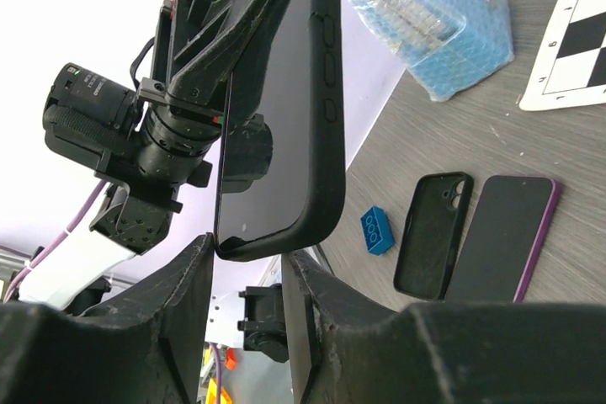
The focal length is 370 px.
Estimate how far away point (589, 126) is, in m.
0.310
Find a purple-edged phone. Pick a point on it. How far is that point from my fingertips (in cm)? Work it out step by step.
Where the fingertips would meet: pixel (245, 244), depth: about 14.9 cm
Purple-edged phone: pixel (519, 198), depth: about 33.7 cm
Forward = object depth - fingertip depth = 33.7 - 14.9 = 18.8 cm
Right of the fingertips: about 25.3 cm
Down from the fingertips: about -2.1 cm
Straight-line distance = sqrt(forward^2 + right^2 + down^2) = sqrt(18.8^2 + 25.3^2 + (-2.1)^2) = 31.6 cm
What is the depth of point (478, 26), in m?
0.398
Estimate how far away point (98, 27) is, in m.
0.584
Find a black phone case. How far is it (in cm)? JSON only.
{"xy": [435, 219], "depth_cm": 42.7}
